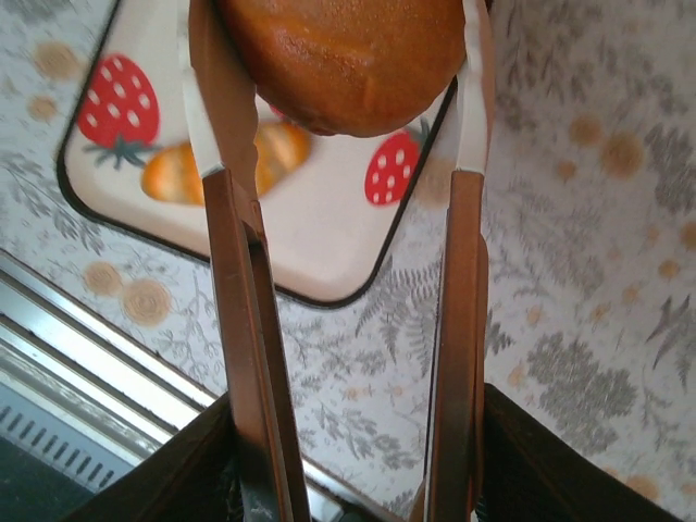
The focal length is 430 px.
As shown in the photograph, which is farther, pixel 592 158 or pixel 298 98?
pixel 592 158

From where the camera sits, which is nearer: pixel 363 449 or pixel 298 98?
pixel 298 98

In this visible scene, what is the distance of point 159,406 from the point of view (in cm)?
36.0

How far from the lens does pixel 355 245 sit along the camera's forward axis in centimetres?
36.0

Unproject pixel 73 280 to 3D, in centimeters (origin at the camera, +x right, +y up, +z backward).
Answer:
(-22.9, -1.2, -34.8)

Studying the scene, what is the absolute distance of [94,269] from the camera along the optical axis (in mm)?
348

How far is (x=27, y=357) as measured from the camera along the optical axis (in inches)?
13.64

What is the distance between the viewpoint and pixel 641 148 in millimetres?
377

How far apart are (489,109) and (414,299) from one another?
286 mm

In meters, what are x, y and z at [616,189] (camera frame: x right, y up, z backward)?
(0.240, 0.068, -0.379)

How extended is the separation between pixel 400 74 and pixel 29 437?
1.378ft

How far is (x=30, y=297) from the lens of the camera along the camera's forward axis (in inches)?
13.55

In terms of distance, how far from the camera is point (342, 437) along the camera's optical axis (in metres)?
0.380

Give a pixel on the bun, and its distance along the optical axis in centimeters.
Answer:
(337,54), 10.8 centimeters

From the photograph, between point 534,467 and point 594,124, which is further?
point 594,124

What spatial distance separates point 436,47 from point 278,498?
0.110m

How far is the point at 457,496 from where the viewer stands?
0.076 meters

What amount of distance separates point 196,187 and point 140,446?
229mm
